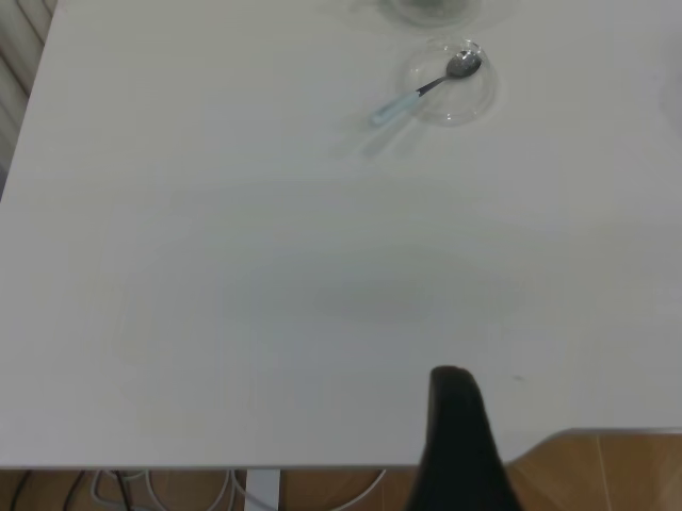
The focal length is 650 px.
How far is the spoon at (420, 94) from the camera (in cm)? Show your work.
Actual size ≈ 11.4 cm
Opposite edges: (377, 126), (476, 55)
Apparent size = √((476 − 377)² + (126 − 55)²) = 122 px
Distance = focal length × actual size ÷ apparent size = 650 × 11.4 ÷ 122 = 60.7 cm
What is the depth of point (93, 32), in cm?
62.5
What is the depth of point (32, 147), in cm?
57.2
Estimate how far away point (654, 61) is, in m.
0.585
